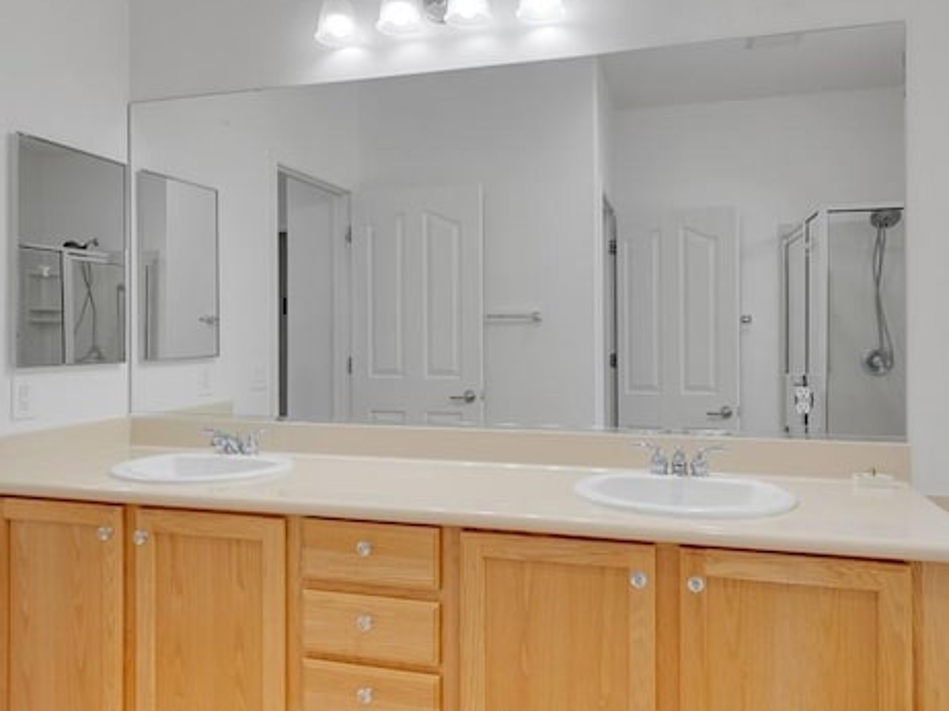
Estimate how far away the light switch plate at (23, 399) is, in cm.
215.8
